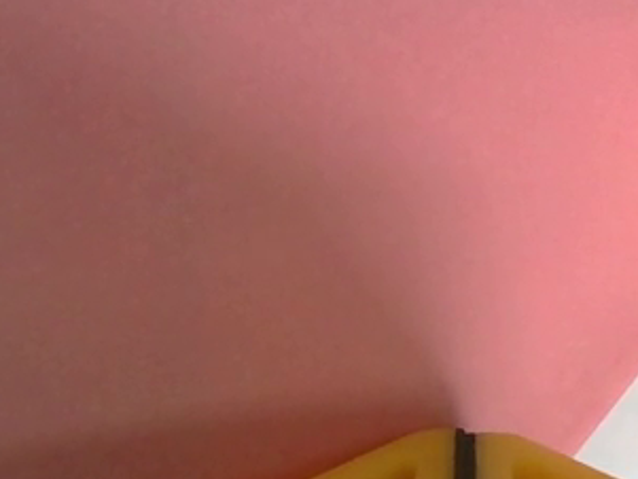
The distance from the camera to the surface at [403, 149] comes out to 0.087 meters.
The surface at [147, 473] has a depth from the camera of 0.083 meters.
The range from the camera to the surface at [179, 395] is 0.083 meters.
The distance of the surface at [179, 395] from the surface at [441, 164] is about 0.035 meters.
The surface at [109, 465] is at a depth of 0.081 meters.
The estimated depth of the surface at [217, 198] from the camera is 0.080 meters.
